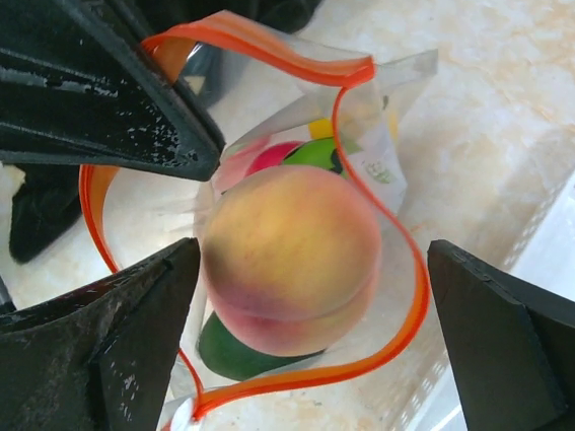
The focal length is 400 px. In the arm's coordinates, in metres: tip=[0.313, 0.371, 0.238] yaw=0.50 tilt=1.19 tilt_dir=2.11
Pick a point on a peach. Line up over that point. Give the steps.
Peach: at (291, 242)
Where the gripper would land: (314, 244)
Error right in the picture ~ -0.008 m
Error up in the picture ~ 0.000 m
Picture right, in the arm's axes = (cos(yaw), sin(yaw)) = (cos(0.50), sin(0.50)) = (0.878, 0.479)
Picture up, in the arm's axes = (-sin(yaw), cos(yaw)) = (-0.479, 0.878)
Move = error right * picture right + error up * picture up = -0.008 * (0.878, 0.479) + 0.000 * (-0.479, 0.878) = (-0.007, -0.004) m
Goal = tip + move = (0.313, 0.371) + (-0.007, -0.004) = (0.306, 0.367) m
Length of the move = sqrt((-0.007)**2 + (-0.004)**2) = 0.008 m
Already lined up (within 0.02 m)? 0.008 < 0.02, so yes
